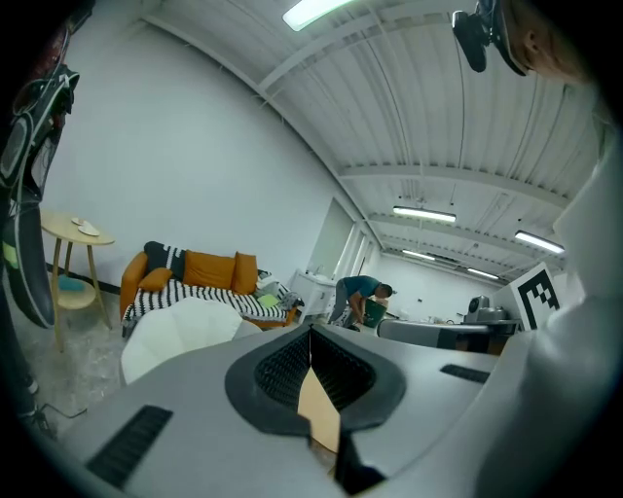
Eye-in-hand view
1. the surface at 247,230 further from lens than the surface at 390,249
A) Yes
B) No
B) No
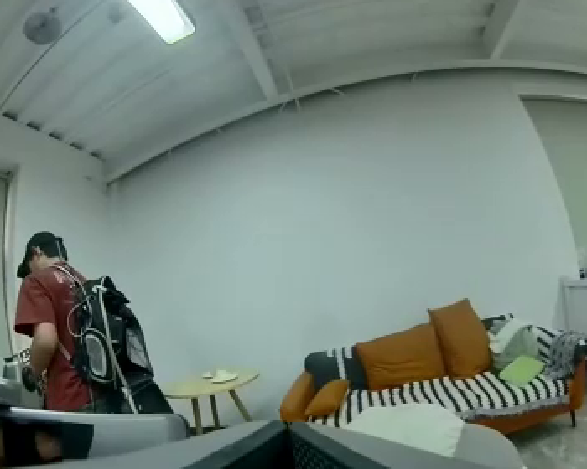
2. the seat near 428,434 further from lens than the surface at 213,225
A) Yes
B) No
B) No
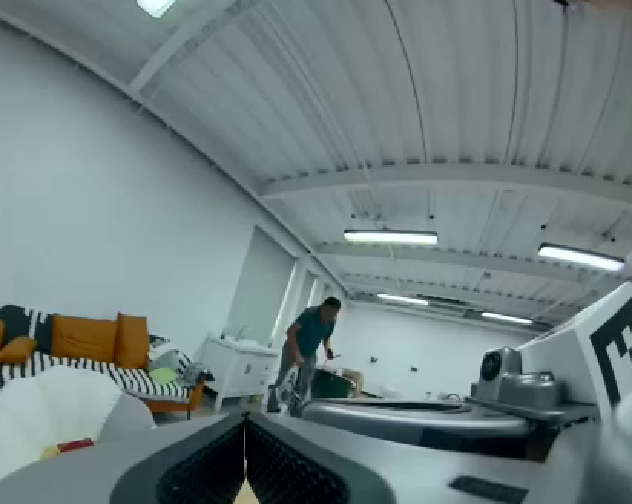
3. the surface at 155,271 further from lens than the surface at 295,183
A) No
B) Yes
A) No
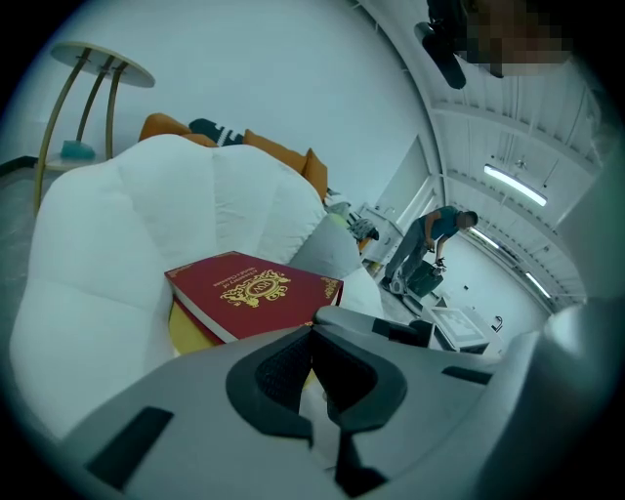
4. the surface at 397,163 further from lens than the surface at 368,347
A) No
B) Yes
B) Yes
